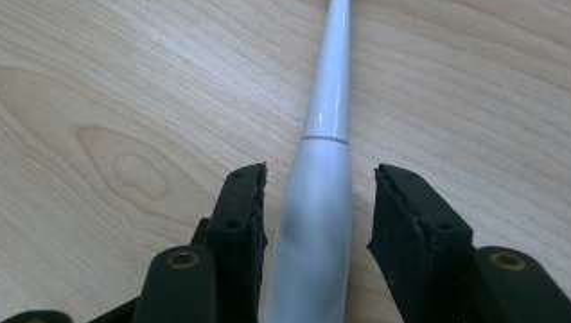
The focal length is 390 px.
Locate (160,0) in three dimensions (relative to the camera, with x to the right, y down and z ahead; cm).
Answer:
(-5.0, -6.5, 15.9)

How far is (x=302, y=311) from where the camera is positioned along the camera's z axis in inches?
3.63

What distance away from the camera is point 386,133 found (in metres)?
0.14

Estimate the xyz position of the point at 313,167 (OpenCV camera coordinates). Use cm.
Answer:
(0.7, 0.2, 10.2)

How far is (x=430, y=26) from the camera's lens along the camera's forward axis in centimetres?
14.3

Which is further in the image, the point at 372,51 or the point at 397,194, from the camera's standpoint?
the point at 372,51

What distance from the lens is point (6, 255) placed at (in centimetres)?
14.9

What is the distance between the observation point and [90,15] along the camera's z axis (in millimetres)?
162

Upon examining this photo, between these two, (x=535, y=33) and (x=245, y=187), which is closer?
(x=245, y=187)

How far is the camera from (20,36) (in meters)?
0.16

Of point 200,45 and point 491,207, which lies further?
point 200,45

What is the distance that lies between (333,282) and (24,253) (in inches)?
4.88

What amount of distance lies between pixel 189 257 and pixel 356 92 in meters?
0.09

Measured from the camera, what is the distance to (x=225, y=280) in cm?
7.4

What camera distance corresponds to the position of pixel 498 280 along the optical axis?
2.42 inches

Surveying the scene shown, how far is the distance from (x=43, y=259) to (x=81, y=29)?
0.305ft

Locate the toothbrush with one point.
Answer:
(315,225)

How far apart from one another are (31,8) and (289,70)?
0.378ft
